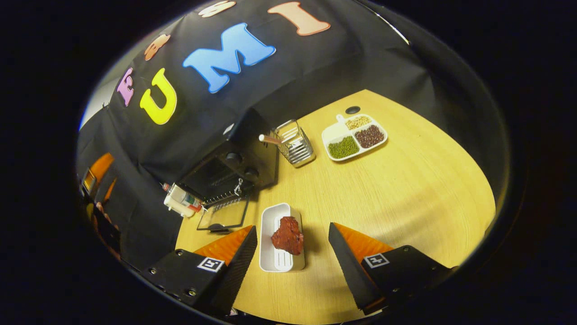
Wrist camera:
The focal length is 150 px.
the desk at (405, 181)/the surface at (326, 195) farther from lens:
surface at (326, 195)
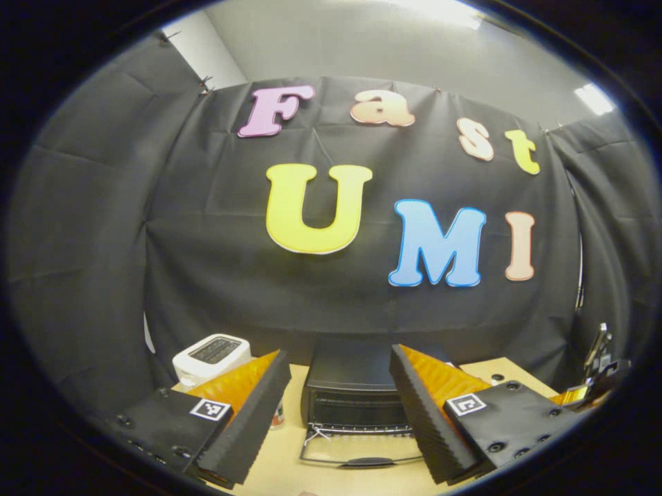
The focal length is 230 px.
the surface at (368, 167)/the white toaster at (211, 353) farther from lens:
surface at (368, 167)
